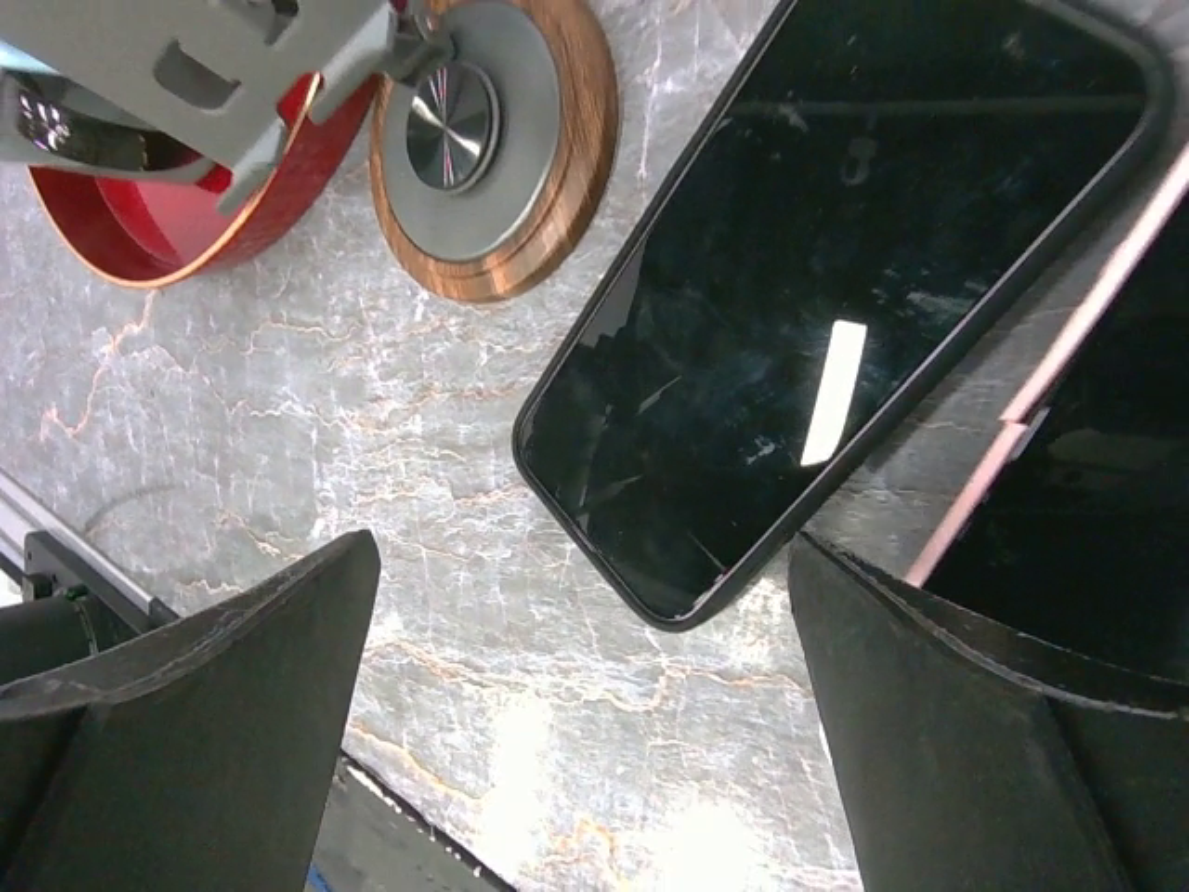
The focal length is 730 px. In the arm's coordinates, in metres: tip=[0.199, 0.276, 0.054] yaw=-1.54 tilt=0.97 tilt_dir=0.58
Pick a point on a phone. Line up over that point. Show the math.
Phone: pixel (898, 158)
Going straight down, the gripper lands at: (673, 522)
Error right in the image: about 0.049 m
Error up in the image: about 0.078 m
Image right, in the arm's axes = (cos(yaw), sin(yaw)) = (cos(-1.54), sin(-1.54)) = (0.031, -1.000)
Image up, in the arm's axes = (-sin(yaw), cos(yaw)) = (1.000, 0.031)
Move = error right * image right + error up * image up = 0.049 * (0.031, -1.000) + 0.078 * (1.000, 0.031) = (0.080, -0.047) m
Goal = tip + move = (0.199, 0.276) + (0.080, -0.047) = (0.279, 0.229) m
Distance to move = sqrt(0.080^2 + (-0.047)^2) = 0.093 m
Lined up before moving (within 0.02 m)? 0.093 >= 0.02, so no
